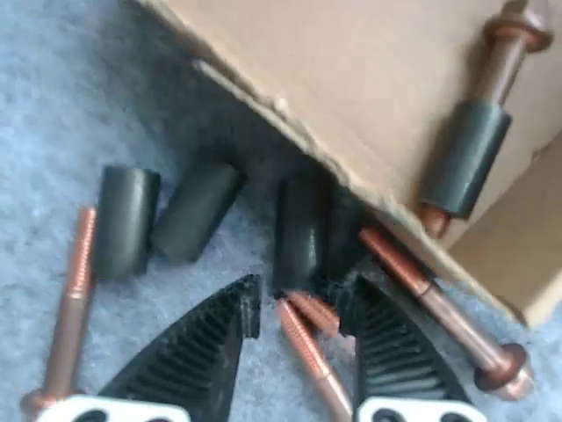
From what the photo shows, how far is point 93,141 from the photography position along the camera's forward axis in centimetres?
13.8

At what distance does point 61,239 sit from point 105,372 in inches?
1.96

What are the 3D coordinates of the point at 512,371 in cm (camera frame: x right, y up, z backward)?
(7.0, -5.1, -12.6)

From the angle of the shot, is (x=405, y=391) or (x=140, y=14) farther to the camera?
(x=140, y=14)

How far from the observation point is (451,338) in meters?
0.136

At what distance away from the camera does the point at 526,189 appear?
0.417 ft

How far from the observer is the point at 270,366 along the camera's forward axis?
14.2 centimetres

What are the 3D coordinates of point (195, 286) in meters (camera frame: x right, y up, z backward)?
(-0.034, -0.026, -0.140)

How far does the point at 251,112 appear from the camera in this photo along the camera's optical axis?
0.138m

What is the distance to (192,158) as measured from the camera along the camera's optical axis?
13.8cm

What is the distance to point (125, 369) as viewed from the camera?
0.083m

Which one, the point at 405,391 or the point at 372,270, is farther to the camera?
the point at 372,270

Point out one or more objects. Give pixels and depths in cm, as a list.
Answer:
- black sleeve (303, 233): 12.6 cm
- lone bolt (70, 290): 13.2 cm
- long bolt (439, 298): 13.1 cm

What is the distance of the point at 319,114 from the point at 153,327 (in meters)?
0.095

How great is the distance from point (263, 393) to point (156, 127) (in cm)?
10.1

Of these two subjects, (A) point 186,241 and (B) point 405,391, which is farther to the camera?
(A) point 186,241

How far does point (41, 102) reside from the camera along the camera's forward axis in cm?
13.7

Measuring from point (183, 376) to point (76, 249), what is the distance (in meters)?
0.072
